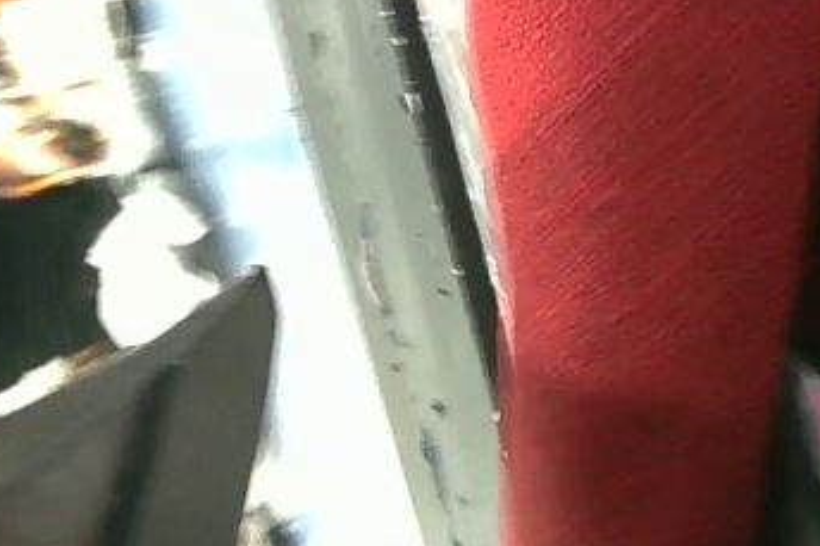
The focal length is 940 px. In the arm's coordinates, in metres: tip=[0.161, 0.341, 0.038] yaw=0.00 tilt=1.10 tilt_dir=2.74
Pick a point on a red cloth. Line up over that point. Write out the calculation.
Red cloth: at (685, 25)
Spot straight below the gripper: (653, 239)
Gap right in the picture ≈ 0.036 m
Gap up in the picture ≈ 0.057 m
Picture right, in the arm's axes = (cos(yaw), sin(yaw)) = (cos(0.00), sin(0.00)) = (1.000, 0.000)
Picture up, in the arm's axes = (-sin(yaw), cos(yaw)) = (0.000, 1.000)
Move = gap right * picture right + gap up * picture up = 0.036 * (1.000, 0.000) + 0.057 * (0.000, 1.000) = (0.036, 0.057) m
New position = tip + move = (0.161, 0.341) + (0.036, 0.057) = (0.197, 0.398) m
Distance to move = sqrt(0.036^2 + 0.057^2) = 0.067 m
Lined up already (within 0.02 m)? 0.067 >= 0.02, so no
